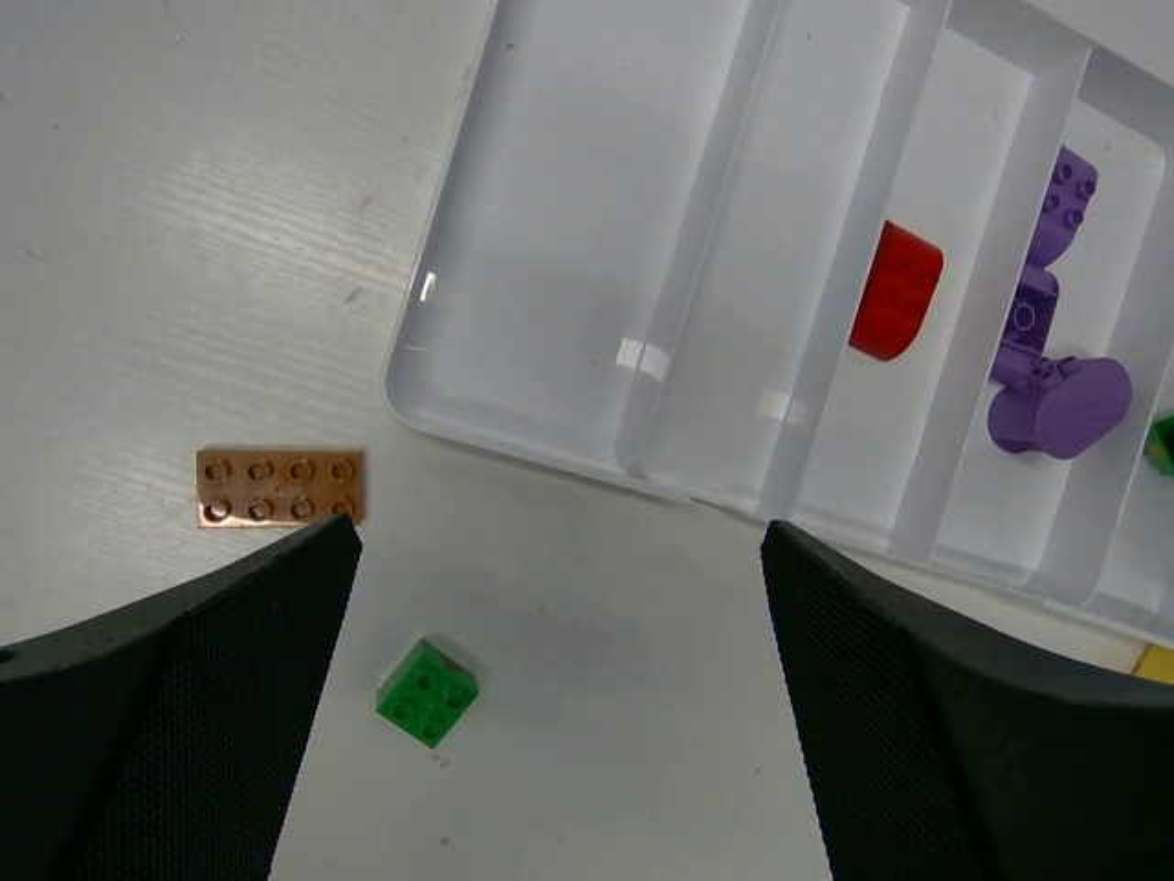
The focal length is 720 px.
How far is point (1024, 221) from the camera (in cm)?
34.7
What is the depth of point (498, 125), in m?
0.305
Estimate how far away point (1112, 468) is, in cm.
37.5
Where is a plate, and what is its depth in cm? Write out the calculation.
Pixel: (281, 485)
Edge pixels: (195, 487), (364, 487)
Apparent size = 364 − 195 = 169 px
True size ≈ 6.6 cm
Depth = focal length × true size ÷ apparent size = 720 × 6.6 ÷ 169 = 28.1 cm
